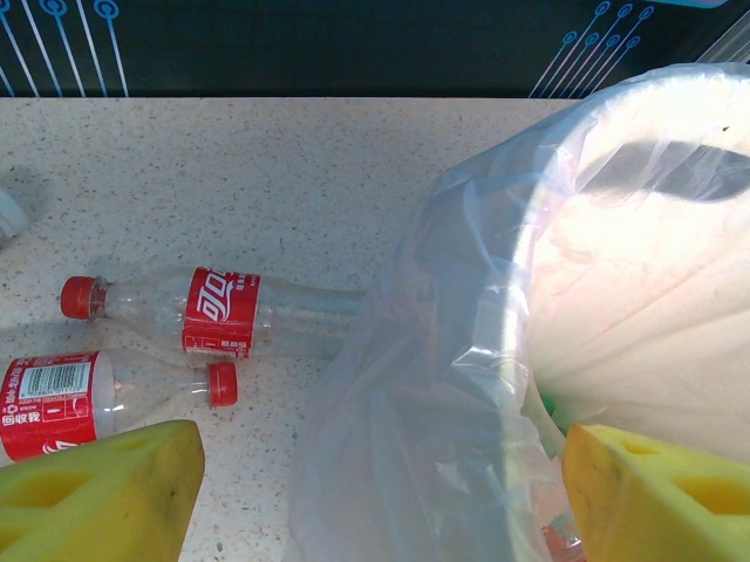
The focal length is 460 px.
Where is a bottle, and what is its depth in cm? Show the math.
Pixel: (204, 310)
Endpoints: (204, 351), (215, 269)
Size in the image = sqrt((215 - 204)^2 + (351 - 269)^2) = 83 px
Physical size ≈ 5.8 cm
Distance = focal length * physical size / size in the image = 460 * 5.8 / 83 = 32.1 cm
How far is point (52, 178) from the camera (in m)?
0.380
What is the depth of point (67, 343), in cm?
32.8
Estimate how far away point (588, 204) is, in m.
0.192
